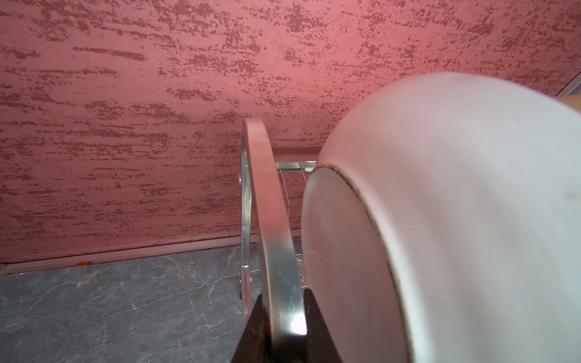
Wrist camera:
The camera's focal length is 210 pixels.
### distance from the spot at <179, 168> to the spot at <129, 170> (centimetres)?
7.4 centimetres

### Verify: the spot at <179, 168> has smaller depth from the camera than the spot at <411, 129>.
No

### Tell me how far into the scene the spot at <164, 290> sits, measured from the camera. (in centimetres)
41.8 centimetres

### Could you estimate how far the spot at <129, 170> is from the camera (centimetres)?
33.0 centimetres

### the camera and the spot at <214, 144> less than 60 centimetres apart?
Yes

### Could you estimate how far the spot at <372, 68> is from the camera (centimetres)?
31.0 centimetres

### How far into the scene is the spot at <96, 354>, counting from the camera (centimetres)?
33.8 centimetres

